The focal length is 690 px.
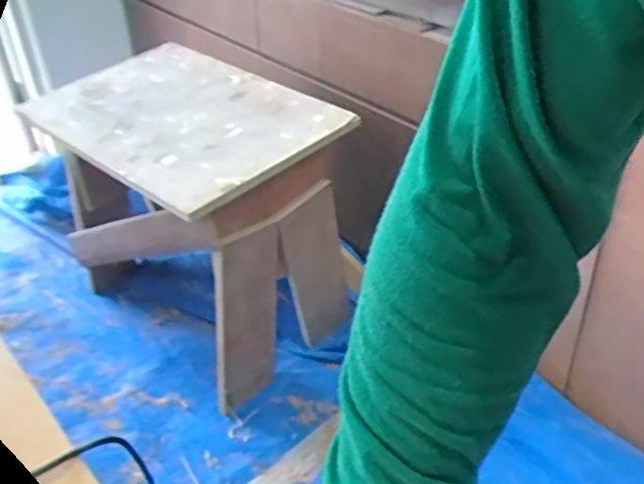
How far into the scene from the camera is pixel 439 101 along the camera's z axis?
12.80 inches

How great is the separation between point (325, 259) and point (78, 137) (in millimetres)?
559

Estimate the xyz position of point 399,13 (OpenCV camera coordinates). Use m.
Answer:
(0.146, -0.434, 1.310)

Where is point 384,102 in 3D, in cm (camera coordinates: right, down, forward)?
(13.4, -29.7, 147.2)

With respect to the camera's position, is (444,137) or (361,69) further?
(361,69)

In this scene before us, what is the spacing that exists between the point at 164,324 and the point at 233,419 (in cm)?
32.4

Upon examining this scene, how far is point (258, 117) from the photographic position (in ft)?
4.292

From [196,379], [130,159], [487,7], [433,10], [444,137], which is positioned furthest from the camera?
[196,379]

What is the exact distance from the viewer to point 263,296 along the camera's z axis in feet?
4.521

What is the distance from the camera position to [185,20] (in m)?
1.597

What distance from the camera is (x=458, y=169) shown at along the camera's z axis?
32.0cm

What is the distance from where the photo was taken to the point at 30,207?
6.025 feet

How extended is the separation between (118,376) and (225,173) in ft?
1.936

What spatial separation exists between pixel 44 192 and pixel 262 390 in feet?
2.803

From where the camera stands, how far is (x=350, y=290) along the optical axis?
157.6 cm

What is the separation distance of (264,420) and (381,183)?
2.004ft

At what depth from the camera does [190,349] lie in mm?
1538

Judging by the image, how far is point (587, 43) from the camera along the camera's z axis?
0.264 metres

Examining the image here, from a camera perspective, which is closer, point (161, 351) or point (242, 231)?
point (242, 231)

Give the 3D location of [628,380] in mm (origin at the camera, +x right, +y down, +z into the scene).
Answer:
(551, 248, 1240)

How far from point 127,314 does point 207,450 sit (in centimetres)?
44.6

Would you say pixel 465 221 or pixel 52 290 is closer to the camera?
pixel 465 221

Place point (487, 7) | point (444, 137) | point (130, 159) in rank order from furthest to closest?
1. point (130, 159)
2. point (444, 137)
3. point (487, 7)
